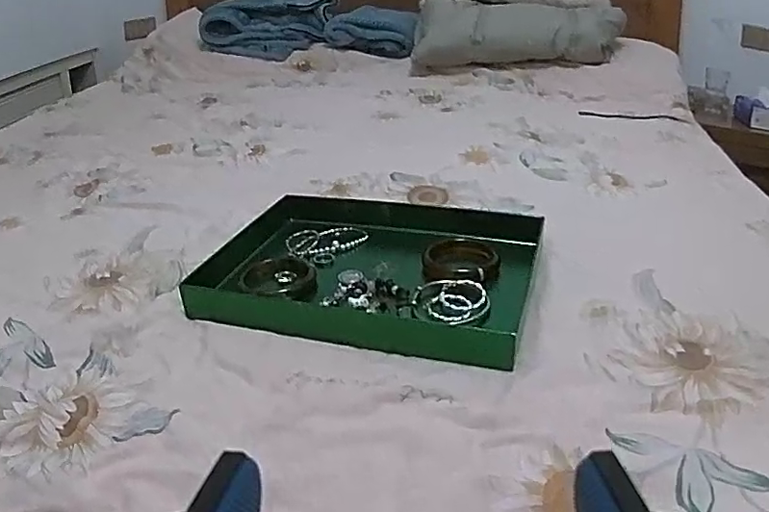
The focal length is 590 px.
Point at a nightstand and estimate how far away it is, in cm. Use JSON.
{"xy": [764, 143], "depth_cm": 147.1}
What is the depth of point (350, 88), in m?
1.371
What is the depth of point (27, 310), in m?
0.514
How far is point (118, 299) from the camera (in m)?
0.532
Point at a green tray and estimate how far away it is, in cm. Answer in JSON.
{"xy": [272, 308], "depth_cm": 47.9}
